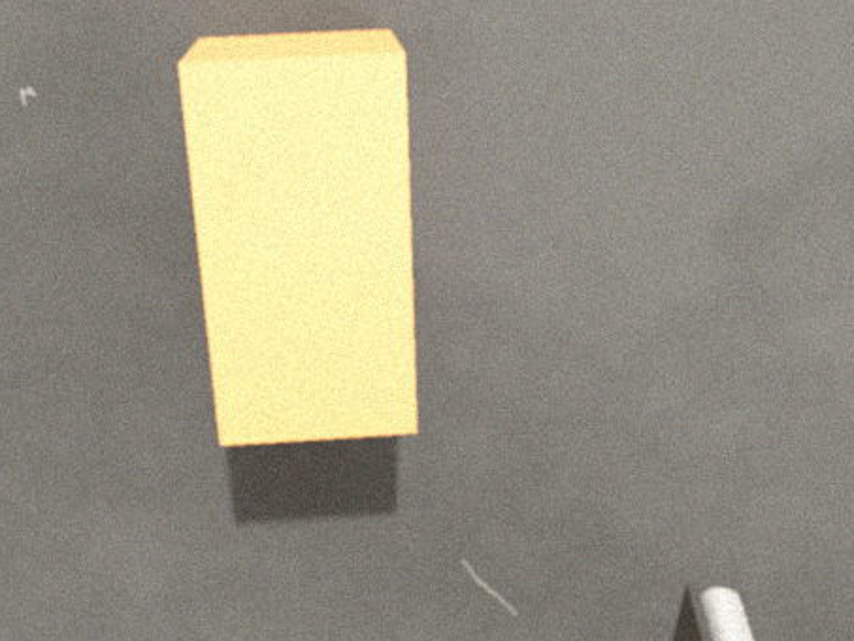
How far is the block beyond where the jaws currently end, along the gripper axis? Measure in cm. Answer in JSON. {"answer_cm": 8.7}
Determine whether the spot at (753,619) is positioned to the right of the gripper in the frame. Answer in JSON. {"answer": true}
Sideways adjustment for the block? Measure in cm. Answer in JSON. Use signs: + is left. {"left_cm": 0.5}
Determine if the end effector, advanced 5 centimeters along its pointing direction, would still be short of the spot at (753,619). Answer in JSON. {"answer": true}
